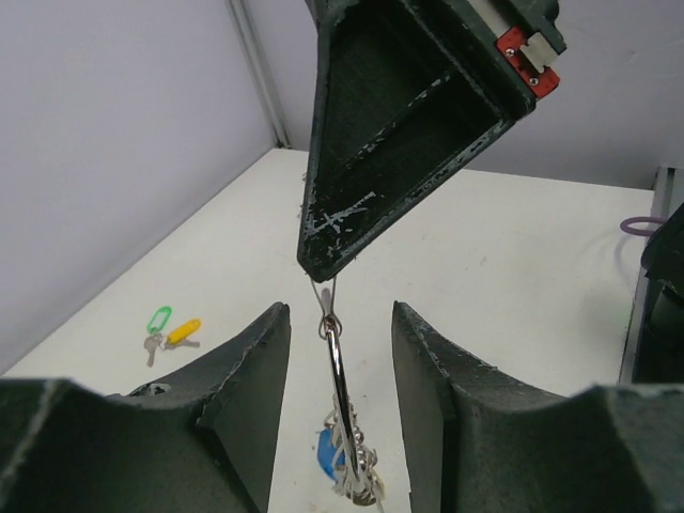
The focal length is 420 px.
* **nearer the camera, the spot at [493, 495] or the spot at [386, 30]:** The spot at [493, 495]
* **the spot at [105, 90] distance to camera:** 63.9 centimeters
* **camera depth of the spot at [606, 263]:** 49.3 centimeters
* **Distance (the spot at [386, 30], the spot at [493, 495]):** 13.0 centimeters
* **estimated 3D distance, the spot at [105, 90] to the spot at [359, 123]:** 66.2 centimeters
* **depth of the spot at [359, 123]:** 13.6 centimeters
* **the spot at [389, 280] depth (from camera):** 55.4 centimeters
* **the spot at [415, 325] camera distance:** 11.7 centimeters
